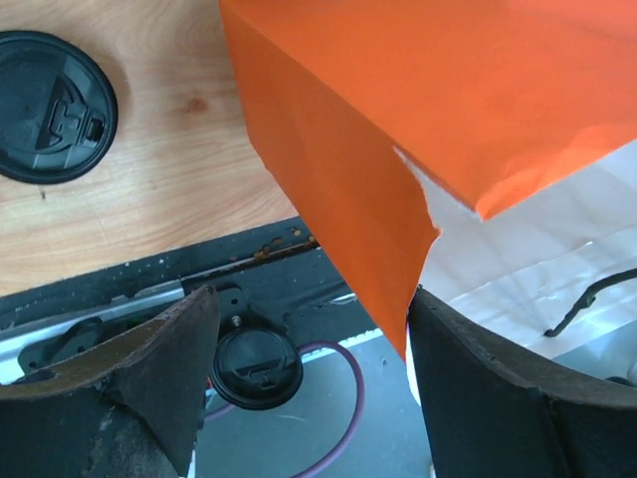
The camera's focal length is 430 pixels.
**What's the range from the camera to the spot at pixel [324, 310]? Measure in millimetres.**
454 mm.

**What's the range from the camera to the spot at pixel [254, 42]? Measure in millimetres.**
228 mm.

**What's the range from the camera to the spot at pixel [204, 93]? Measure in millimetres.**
347 mm.

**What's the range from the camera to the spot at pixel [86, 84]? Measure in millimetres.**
284 mm.

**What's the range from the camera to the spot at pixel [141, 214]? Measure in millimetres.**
365 mm.

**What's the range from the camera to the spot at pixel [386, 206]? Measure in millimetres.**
144 mm.

